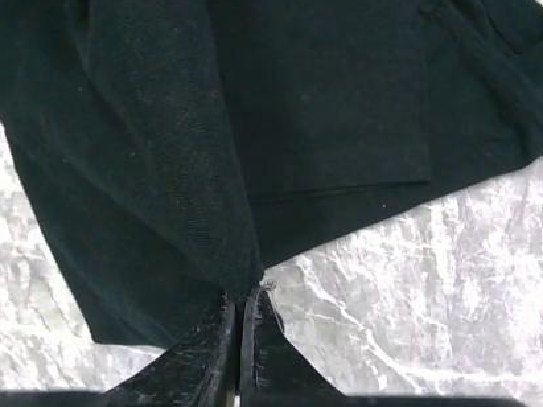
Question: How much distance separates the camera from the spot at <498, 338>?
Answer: 12.6 inches

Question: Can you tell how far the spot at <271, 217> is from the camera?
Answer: 11.7 inches

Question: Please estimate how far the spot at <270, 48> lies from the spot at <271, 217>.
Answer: 3.7 inches

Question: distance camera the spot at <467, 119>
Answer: 12.0 inches

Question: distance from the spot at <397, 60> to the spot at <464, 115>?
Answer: 2.0 inches

